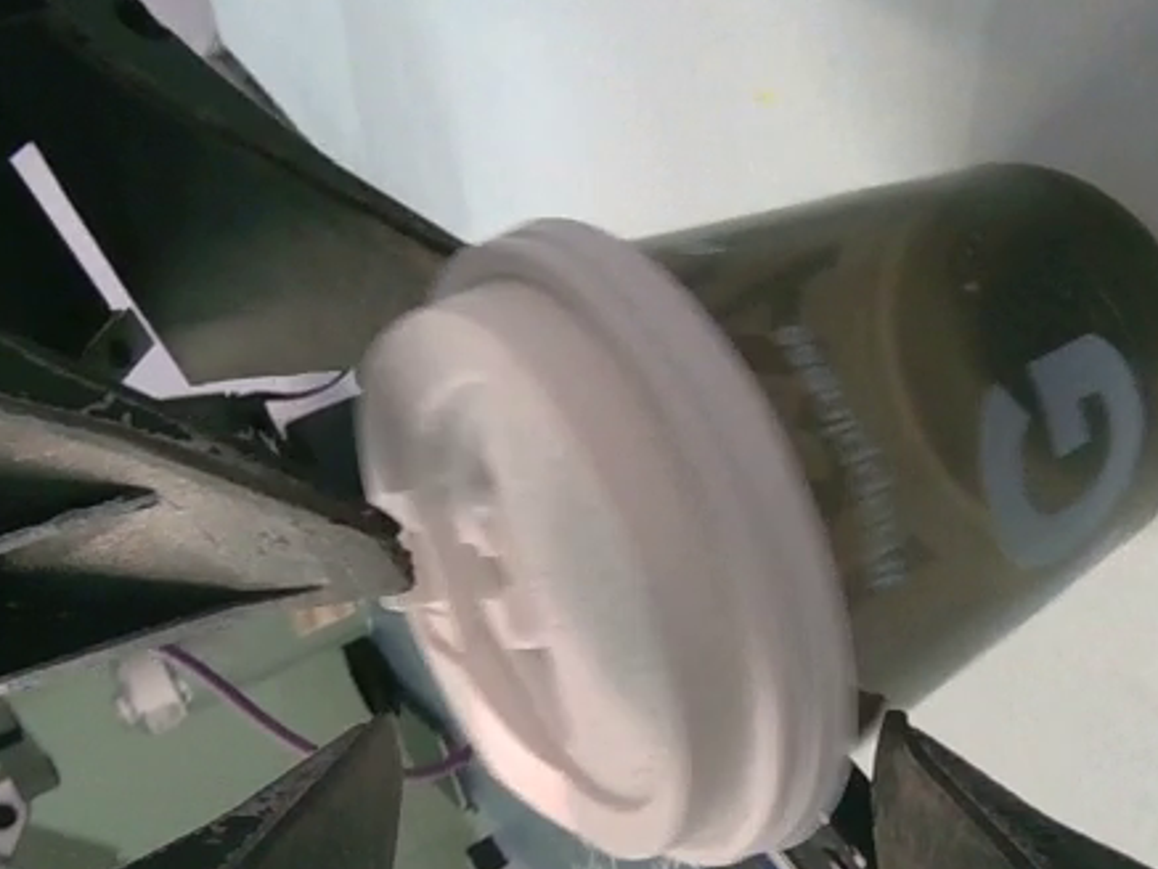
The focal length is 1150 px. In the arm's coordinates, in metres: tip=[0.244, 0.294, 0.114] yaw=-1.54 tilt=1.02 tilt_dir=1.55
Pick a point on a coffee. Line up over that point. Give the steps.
Coffee: pixel (764, 446)
Going straight down, the gripper lands at: (633, 736)
Gap right in the picture: about 0.001 m
Gap up in the picture: about 0.042 m
Picture right, in the arm's axes = (cos(yaw), sin(yaw)) = (cos(-1.54), sin(-1.54)) = (0.031, -1.000)
Picture up, in the arm's axes = (-sin(yaw), cos(yaw)) = (1.000, 0.031)
Move = gap right * picture right + gap up * picture up = 0.001 * (0.031, -1.000) + 0.042 * (1.000, 0.031) = (0.042, 0.000) m
New position = tip + move = (0.244, 0.294) + (0.042, 0.000) = (0.286, 0.294) m
Length of the move = sqrt(0.042^2 + 0.000^2) = 0.042 m
Lined up before moving (within 0.02 m)? 0.042 >= 0.02, so no
